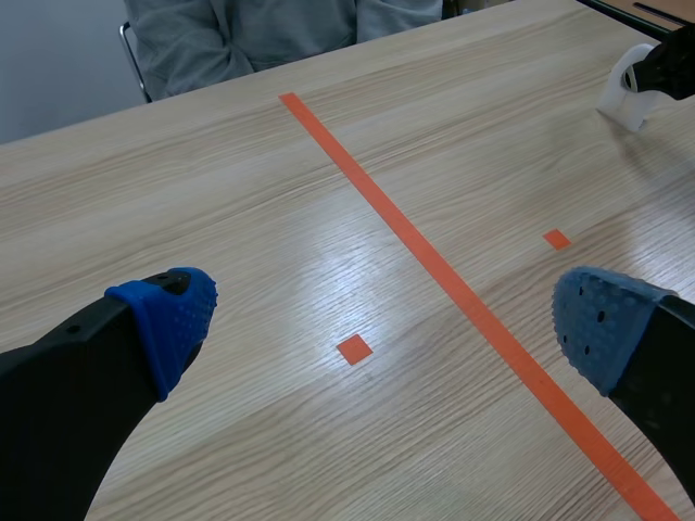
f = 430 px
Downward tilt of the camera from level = 53 deg
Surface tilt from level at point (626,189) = 0 deg
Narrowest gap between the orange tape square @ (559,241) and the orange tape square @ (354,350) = 20.0 cm
